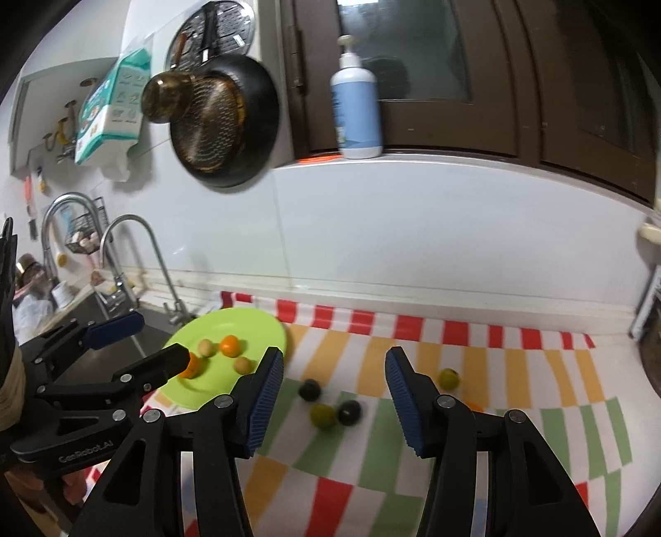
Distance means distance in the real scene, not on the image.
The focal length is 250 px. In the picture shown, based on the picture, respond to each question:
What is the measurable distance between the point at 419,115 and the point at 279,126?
0.206m

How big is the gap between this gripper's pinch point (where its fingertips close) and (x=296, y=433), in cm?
18.3

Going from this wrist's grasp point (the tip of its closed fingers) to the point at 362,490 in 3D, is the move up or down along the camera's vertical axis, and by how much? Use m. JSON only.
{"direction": "down", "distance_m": 0.161}

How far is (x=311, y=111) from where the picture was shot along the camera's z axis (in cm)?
34.3

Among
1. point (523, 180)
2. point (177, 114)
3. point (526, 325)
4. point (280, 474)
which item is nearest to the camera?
point (280, 474)

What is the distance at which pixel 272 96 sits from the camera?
270 millimetres

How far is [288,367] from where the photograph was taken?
34.1cm

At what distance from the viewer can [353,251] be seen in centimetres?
37.7

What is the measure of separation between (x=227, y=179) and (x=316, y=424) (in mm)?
363

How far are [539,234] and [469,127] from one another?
0.604ft

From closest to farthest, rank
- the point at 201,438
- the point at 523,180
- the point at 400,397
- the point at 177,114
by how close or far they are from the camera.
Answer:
the point at 201,438 < the point at 400,397 < the point at 523,180 < the point at 177,114

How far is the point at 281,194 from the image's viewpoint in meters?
0.362

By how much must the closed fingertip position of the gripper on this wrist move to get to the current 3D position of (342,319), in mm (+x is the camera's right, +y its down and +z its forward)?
(12, 21, 280)

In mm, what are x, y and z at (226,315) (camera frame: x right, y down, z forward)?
(-197, 57, 432)

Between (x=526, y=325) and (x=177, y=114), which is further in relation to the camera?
(x=526, y=325)

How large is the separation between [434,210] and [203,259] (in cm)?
44.8

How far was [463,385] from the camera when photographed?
278 millimetres

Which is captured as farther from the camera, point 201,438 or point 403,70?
point 403,70

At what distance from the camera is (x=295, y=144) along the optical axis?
37.8 cm

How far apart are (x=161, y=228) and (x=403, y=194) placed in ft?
1.712

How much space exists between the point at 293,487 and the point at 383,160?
39.1 cm

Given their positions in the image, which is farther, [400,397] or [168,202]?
[168,202]

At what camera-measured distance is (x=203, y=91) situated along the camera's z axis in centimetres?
25.2

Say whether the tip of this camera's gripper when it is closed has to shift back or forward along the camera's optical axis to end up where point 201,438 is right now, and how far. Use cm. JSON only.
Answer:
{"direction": "back", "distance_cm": 7.4}

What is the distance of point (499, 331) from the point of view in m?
0.332

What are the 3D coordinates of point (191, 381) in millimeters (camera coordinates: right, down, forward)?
(-209, 142, 312)

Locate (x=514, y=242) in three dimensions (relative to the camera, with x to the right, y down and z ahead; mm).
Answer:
(253, -59, 289)
